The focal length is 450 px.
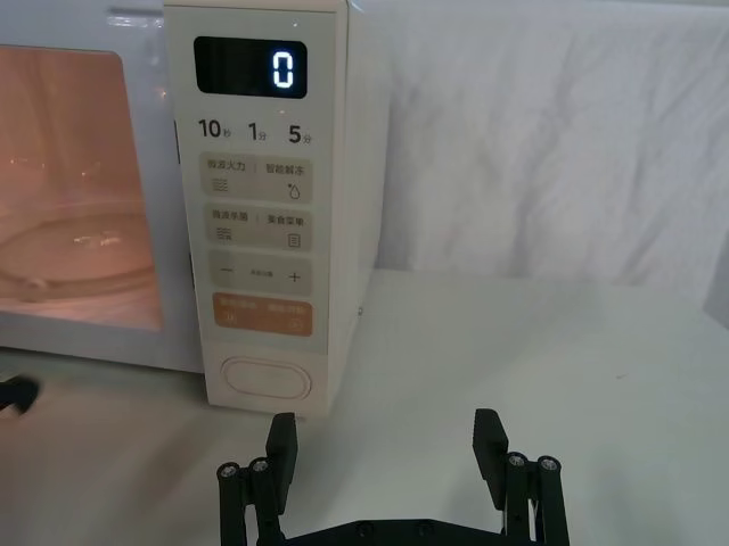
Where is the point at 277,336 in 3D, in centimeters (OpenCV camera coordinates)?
(-5.1, 3.5, 26.3)

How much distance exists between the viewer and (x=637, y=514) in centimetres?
25.5

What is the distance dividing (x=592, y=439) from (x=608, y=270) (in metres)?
0.35

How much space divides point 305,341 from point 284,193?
3.46 inches

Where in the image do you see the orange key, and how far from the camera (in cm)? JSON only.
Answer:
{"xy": [261, 313], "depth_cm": 25.8}

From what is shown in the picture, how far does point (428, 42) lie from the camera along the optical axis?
50.6 centimetres

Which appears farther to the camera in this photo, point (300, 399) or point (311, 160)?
point (300, 399)

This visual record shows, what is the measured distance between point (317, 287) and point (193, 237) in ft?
0.24

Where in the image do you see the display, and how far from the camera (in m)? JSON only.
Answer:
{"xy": [252, 66], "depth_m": 0.203}

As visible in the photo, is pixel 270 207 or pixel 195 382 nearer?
pixel 270 207

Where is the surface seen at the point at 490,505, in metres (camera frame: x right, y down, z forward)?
(0.073, 0.132, 0.256)

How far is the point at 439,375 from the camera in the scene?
0.36 metres

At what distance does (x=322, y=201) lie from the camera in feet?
0.74

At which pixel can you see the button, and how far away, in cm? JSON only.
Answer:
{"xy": [263, 378], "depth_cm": 27.9}

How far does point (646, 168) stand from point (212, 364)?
21.41 inches

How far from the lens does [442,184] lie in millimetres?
567

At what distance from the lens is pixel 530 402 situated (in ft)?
1.11

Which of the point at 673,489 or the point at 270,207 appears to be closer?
the point at 270,207

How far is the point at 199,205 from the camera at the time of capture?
0.23 metres

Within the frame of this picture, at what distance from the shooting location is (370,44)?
0.28 m
